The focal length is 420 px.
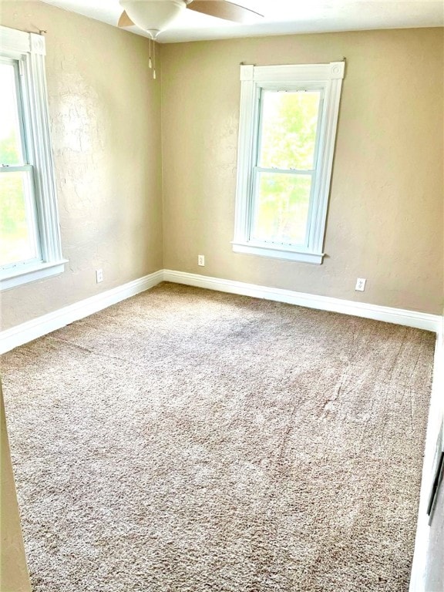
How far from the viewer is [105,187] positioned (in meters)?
3.72

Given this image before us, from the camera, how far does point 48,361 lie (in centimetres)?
295

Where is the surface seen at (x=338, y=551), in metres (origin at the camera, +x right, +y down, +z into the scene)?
(0.46, 1.00, 1.63)

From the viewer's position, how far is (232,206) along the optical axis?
424 cm

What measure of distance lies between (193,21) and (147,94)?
99 centimetres

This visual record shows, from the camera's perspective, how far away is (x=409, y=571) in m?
1.55

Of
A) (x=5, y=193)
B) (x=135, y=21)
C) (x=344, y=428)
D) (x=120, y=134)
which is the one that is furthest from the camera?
(x=120, y=134)

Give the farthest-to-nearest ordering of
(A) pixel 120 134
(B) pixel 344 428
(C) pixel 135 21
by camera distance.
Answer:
(A) pixel 120 134, (B) pixel 344 428, (C) pixel 135 21

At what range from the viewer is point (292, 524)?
1740 mm

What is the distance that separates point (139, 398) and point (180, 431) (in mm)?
414

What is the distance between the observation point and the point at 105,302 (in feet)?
13.0

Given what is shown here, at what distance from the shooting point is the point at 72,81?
3205mm

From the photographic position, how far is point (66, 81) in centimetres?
315

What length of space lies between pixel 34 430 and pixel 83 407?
297mm

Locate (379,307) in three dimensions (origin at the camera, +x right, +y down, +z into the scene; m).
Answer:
(1.45, 0.11, 3.84)

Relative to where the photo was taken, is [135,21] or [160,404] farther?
[160,404]

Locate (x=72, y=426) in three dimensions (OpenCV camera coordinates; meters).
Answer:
(-0.82, 0.71, 2.29)

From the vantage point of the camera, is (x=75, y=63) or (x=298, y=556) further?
(x=75, y=63)

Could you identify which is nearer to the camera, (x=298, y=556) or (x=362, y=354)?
(x=298, y=556)

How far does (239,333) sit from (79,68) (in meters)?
2.44

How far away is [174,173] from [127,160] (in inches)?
24.4

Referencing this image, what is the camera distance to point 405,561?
1597 mm

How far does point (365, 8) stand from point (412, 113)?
0.94 meters
